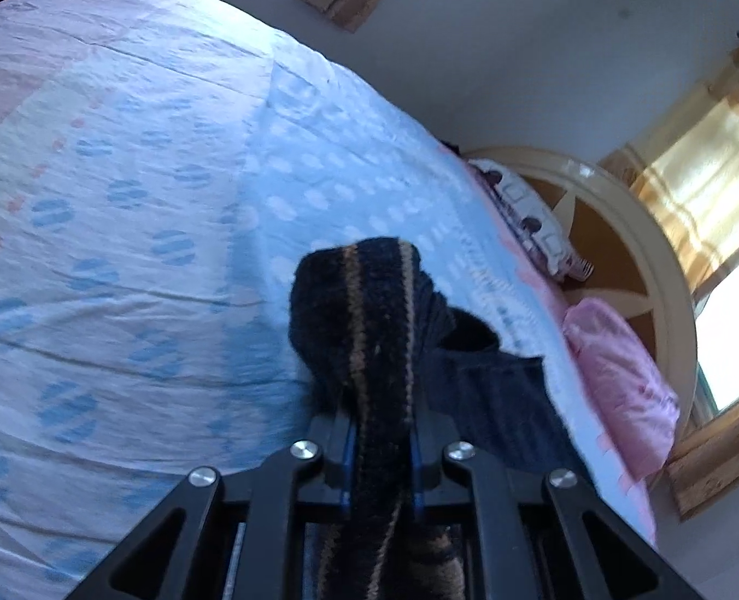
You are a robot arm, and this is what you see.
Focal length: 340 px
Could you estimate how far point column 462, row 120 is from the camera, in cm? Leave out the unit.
190.5

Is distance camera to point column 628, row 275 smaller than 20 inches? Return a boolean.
false

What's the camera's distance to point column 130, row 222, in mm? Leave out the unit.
163

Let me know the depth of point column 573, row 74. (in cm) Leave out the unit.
133.9

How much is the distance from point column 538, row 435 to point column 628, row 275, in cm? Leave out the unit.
113.0

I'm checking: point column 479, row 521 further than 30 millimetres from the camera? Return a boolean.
true

